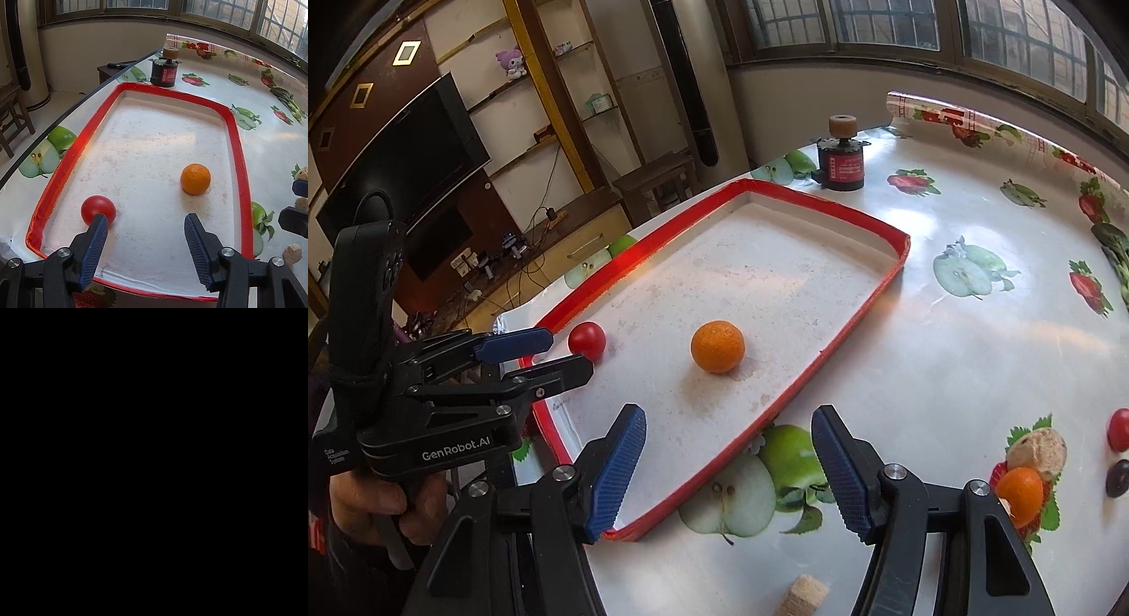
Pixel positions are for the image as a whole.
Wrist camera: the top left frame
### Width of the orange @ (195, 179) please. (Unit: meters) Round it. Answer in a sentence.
The width of the orange @ (195, 179) is 0.03 m.

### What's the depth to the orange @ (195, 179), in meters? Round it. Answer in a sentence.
From the lens, the orange @ (195, 179) is about 0.18 m away.

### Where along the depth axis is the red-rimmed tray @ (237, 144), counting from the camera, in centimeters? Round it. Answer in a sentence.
The camera is separated from the red-rimmed tray @ (237, 144) by 23 cm.

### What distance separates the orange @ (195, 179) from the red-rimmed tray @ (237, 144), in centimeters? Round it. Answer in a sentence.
Going straight from the orange @ (195, 179) to the red-rimmed tray @ (237, 144) covers 11 cm.

